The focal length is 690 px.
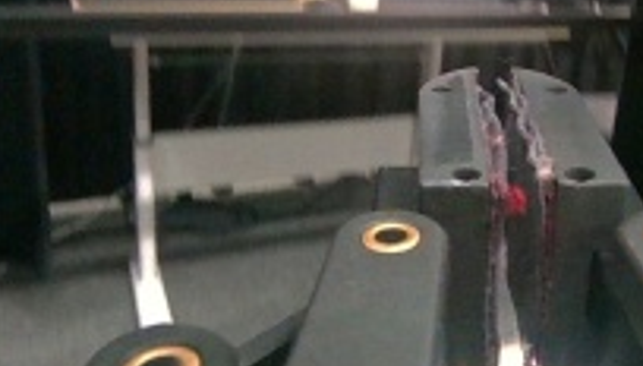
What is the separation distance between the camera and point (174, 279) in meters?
1.880

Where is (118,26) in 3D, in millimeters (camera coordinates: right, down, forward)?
(-286, -224, 1012)

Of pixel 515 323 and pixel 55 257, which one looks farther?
pixel 55 257

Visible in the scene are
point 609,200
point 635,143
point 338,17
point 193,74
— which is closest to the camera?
point 609,200

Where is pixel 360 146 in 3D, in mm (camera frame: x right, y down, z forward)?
(109, -98, 1838)

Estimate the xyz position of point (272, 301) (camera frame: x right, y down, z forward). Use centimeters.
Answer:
(-11.4, 29.2, 179.9)

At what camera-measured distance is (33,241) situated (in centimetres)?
164.9

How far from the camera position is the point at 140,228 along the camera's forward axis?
1.755 m

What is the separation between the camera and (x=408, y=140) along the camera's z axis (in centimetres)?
187.4

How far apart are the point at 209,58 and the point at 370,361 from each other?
1.925m

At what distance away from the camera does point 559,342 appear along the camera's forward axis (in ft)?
0.268

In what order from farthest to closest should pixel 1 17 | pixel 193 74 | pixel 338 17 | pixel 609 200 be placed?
pixel 193 74, pixel 338 17, pixel 1 17, pixel 609 200

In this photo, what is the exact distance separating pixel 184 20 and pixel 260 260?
1045 mm

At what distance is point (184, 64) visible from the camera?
1.907 metres

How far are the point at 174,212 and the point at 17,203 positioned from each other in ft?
1.949

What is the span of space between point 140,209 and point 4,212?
0.285m

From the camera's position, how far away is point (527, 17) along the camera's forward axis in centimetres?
125.7

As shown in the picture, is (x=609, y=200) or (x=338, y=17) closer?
(x=609, y=200)

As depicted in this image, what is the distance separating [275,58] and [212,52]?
0.581 ft

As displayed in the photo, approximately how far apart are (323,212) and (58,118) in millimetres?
813

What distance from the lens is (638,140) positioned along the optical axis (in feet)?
4.869

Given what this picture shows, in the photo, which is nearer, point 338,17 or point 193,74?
point 338,17

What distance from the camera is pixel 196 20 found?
1044mm
